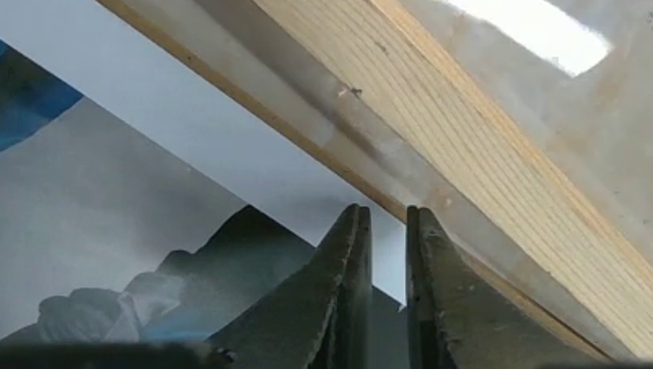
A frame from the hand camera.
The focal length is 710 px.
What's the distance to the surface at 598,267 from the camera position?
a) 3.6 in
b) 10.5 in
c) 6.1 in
c) 6.1 in

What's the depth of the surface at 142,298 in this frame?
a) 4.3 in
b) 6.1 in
b) 6.1 in

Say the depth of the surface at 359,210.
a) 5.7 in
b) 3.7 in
a) 5.7 in

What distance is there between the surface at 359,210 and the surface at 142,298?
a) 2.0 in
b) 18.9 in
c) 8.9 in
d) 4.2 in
a) 2.0 in

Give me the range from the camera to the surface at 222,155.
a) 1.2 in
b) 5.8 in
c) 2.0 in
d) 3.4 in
b) 5.8 in

